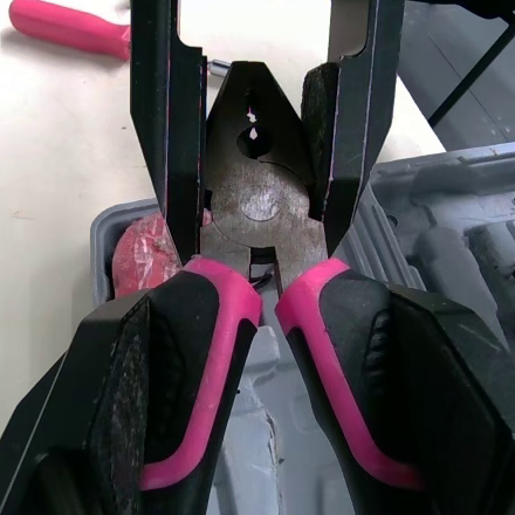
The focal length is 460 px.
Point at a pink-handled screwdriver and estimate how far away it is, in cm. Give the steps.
Position in the image: (70, 27)
Edges: (65, 47), (75, 10)
Size in pixels = sqrt((75 - 65)^2 + (47 - 10)^2) = 38 px
True size: about 2.3 cm
Distance = focal length * true size / size in pixels = 460 * 2.3 / 38 = 27.8 cm
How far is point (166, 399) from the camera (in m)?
0.07
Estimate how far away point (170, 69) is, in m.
0.09
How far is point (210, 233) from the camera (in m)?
0.10
